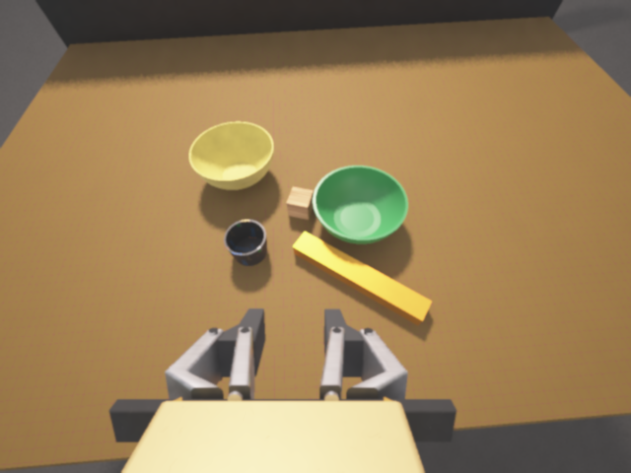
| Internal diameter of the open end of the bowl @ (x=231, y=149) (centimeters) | 11.3 |
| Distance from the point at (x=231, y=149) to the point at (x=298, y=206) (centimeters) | 16.3 |
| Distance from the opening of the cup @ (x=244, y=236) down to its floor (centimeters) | 3.3 |
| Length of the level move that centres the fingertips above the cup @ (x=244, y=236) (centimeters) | 16.6 |
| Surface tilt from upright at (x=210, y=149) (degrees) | 29 |
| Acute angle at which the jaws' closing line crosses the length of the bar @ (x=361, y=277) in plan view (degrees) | 33 |
